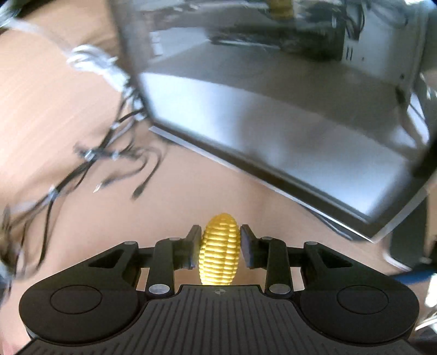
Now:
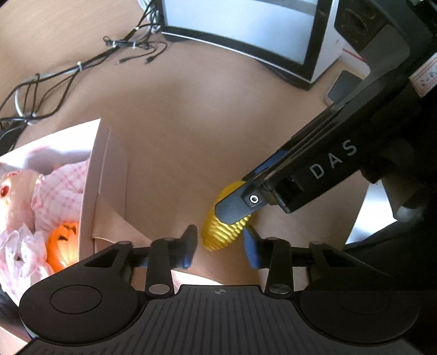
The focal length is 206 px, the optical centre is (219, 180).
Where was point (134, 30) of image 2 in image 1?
[111, 130]
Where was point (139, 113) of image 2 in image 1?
hidden
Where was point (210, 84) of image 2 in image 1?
hidden
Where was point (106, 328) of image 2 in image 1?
on the gripper
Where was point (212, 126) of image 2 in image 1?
hidden
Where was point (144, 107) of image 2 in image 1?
hidden
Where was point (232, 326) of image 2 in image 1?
on the gripper
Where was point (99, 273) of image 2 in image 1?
on the gripper
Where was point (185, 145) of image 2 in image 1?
out of view
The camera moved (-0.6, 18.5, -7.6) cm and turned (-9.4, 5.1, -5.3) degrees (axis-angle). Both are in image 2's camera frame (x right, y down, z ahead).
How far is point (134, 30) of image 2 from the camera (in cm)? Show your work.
Match in image 1: (111, 130)
Lens distortion: too large to triangulate
Depth by eye ≈ 33.5 cm
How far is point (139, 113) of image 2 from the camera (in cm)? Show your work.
Match in image 1: hidden, so can't triangulate
Depth by eye ≈ 25.4 cm
